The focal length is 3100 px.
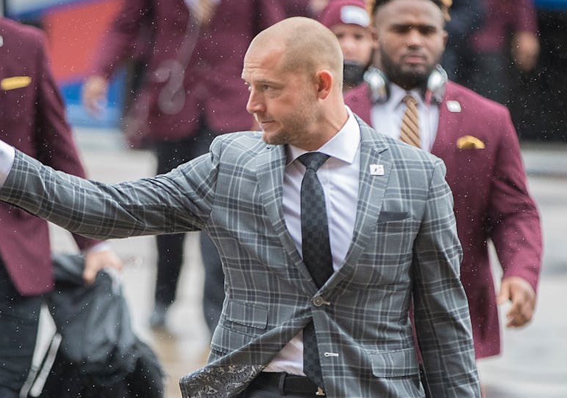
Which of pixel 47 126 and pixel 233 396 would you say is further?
pixel 47 126

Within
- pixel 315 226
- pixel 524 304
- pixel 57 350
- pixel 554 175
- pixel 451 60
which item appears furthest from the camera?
pixel 554 175

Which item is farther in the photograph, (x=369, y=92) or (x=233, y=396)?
(x=369, y=92)

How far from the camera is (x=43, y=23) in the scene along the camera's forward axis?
1317 inches

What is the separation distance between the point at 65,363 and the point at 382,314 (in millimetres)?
3130

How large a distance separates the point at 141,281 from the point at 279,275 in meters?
13.3

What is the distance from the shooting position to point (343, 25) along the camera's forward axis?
11645 mm

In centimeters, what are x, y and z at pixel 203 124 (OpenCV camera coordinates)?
(-43, -40, 1657)

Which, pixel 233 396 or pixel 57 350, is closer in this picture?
pixel 233 396

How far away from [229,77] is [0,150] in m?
8.99

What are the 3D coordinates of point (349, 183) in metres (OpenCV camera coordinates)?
(0.16, -0.04, 7.65)

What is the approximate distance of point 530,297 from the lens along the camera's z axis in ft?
29.5

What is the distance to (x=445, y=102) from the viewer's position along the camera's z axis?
9.59 meters

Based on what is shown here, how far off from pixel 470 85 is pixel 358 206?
52.6 ft

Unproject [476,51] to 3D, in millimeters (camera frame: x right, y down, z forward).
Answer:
(1505, -1152, 24202)

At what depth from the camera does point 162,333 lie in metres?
17.5

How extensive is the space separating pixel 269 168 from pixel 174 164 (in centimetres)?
917

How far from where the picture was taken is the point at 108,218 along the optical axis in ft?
25.2

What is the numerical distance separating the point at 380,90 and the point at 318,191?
2.17 meters

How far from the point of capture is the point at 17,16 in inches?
1370

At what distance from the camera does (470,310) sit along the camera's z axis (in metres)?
9.37

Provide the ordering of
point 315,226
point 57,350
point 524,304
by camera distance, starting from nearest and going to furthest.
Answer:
point 315,226 < point 524,304 < point 57,350

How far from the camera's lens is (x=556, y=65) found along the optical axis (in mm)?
37174
